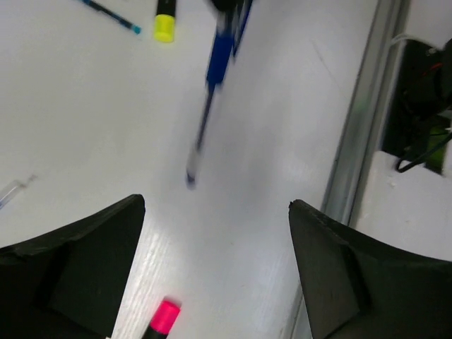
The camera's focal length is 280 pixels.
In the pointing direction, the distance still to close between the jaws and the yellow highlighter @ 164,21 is 32 cm.
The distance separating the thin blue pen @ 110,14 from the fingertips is 37 cm.
